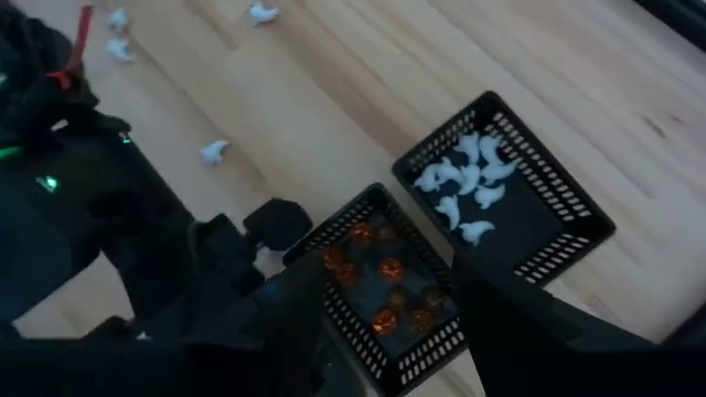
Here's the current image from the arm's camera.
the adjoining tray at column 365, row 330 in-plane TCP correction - left: 0 centimeters and down: 18 centimeters
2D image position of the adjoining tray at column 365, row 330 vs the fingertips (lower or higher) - lower
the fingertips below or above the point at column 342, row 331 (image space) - above
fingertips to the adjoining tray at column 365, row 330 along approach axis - 18 centimeters
